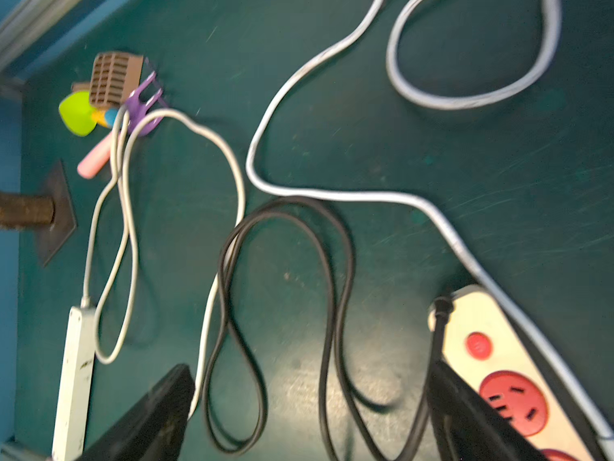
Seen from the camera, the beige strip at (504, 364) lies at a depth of 7 inches.
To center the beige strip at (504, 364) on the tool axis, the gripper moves 5 inches to the right and 3 inches down.
